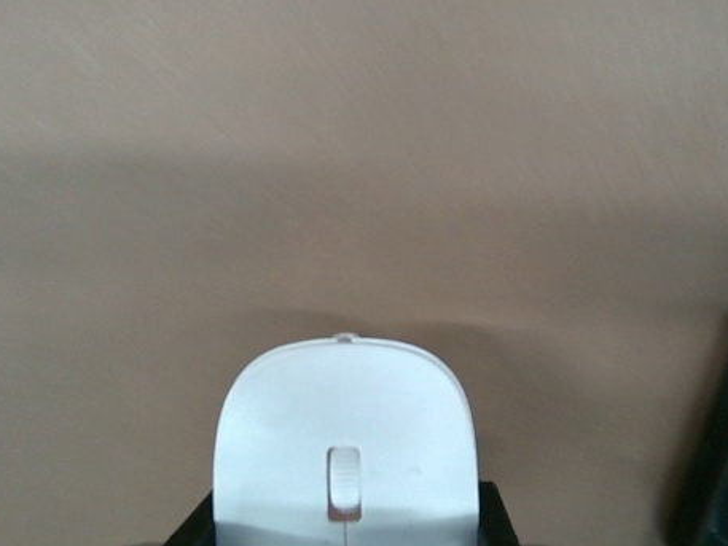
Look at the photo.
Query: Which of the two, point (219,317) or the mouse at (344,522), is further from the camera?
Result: point (219,317)
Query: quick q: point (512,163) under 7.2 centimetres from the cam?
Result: nope
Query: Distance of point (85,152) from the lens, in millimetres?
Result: 169 millimetres
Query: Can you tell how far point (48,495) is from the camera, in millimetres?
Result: 191 millimetres
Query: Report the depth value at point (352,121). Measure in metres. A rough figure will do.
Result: 0.16 metres
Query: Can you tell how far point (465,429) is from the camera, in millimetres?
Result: 122 millimetres
